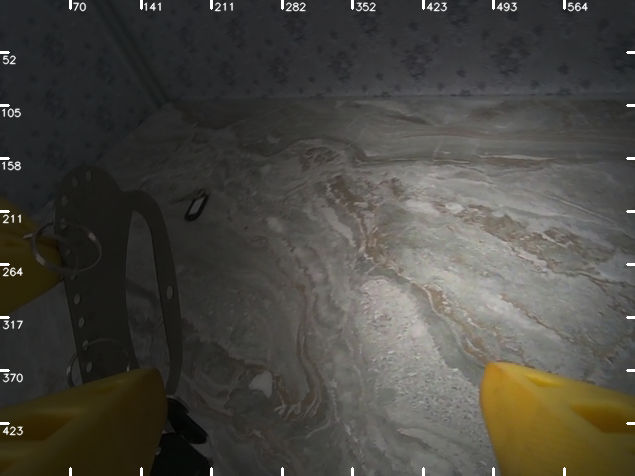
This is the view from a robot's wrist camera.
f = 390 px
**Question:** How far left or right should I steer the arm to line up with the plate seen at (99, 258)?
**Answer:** Left 91 mm

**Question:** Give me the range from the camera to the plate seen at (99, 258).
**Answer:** 159 mm

